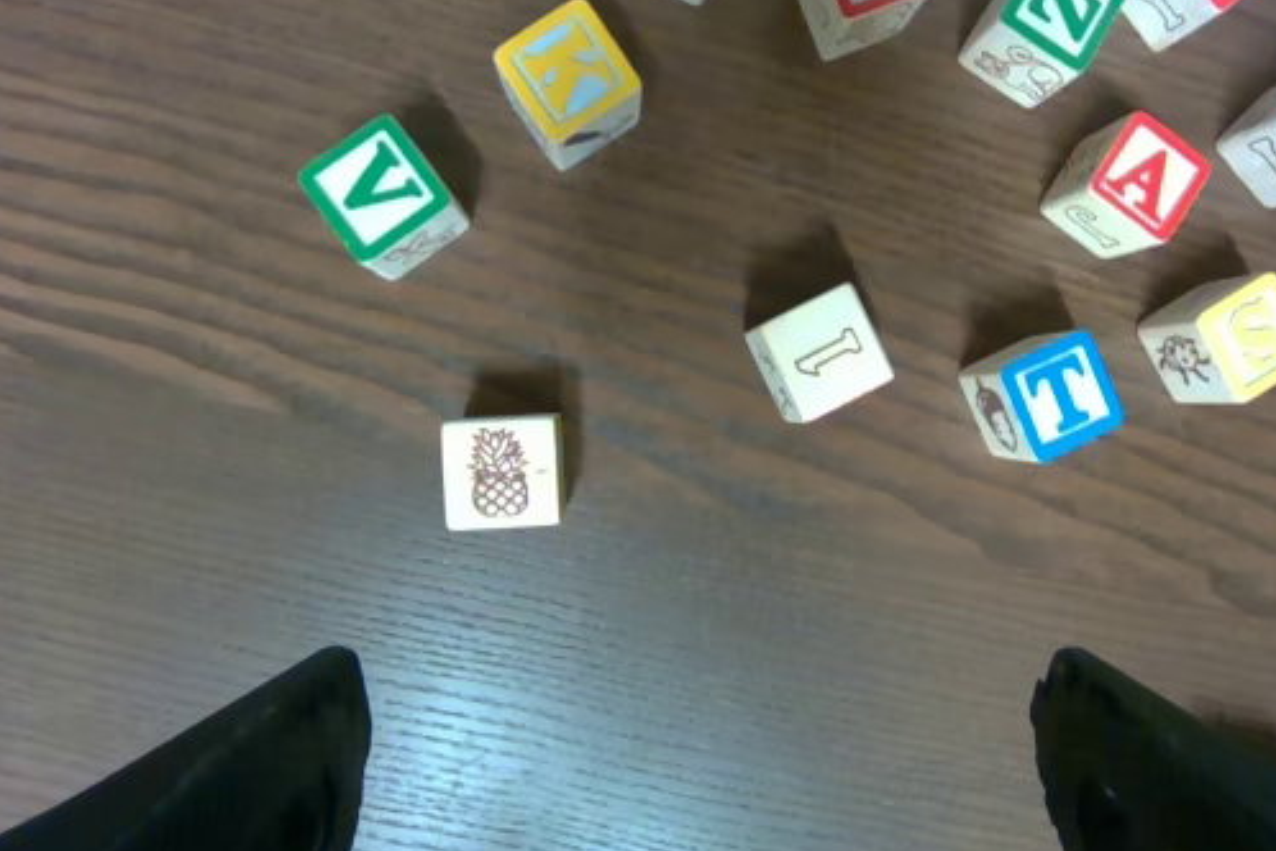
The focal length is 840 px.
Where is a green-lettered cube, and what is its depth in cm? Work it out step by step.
Pixel: (372, 185)
Endpoints: (343, 145), (427, 258)
Size in pixels = √((427 − 343)² + (258 − 145)²) = 141 px
Real size ≈ 3.7 cm
Distance = focal length × real size ÷ size in pixels = 840 × 3.7 ÷ 141 = 22.0 cm
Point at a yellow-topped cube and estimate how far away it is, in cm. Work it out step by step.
Pixel: (567, 73)
Endpoints: (521, 117), (619, 51)
Size in pixels = √((619 − 521)² + (117 − 51)²) = 118 px
Real size ≈ 3.2 cm
Distance = focal length × real size ÷ size in pixels = 840 × 3.2 ÷ 118 = 22.8 cm
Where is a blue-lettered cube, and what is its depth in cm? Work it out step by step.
Pixel: (1038, 390)
Endpoints: (980, 425), (1105, 372)
Size in pixels = √((1105 − 980)² + (425 − 372)²) = 136 px
Real size ≈ 3.8 cm
Distance = focal length × real size ÷ size in pixels = 840 × 3.8 ÷ 136 = 23.5 cm
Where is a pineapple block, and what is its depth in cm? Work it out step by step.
Pixel: (503, 452)
Endpoints: (445, 476), (560, 470)
Size in pixels = √((560 − 445)² + (476 − 470)²) = 115 px
Real size ≈ 3.1 cm
Distance = focal length × real size ÷ size in pixels = 840 × 3.1 ÷ 115 = 22.6 cm
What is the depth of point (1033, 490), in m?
0.269
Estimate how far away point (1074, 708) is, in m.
0.085
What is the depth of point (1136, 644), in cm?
27.3
